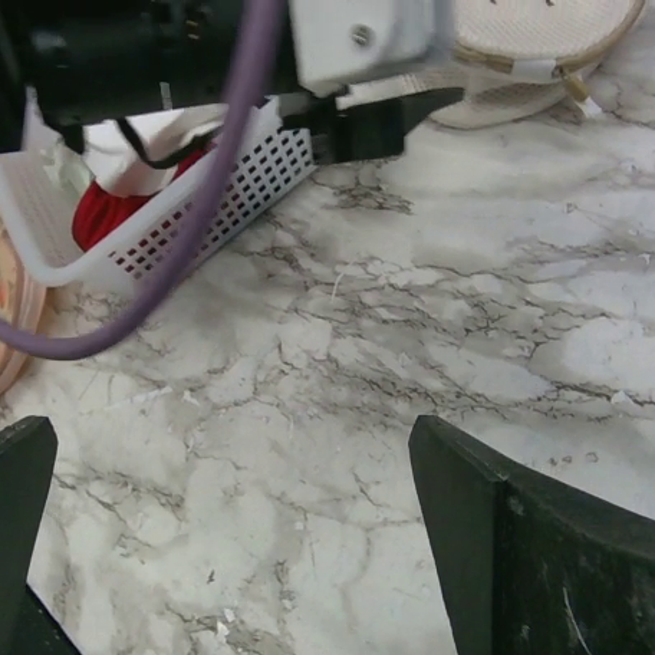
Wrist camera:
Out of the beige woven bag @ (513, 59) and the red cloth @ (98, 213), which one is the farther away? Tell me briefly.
That would be the red cloth.
